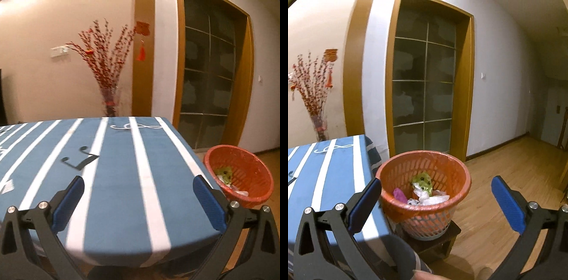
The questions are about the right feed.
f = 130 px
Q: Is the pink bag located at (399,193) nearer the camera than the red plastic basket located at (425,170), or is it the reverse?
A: The pink bag
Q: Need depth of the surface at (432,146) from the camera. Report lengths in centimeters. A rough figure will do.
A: 184 centimeters
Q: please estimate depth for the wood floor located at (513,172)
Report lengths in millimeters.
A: 1534 millimeters
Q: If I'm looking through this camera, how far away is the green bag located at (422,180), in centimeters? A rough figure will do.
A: 52 centimeters
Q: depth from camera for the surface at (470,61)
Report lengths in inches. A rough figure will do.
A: 52 inches
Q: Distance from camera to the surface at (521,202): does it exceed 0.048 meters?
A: Yep
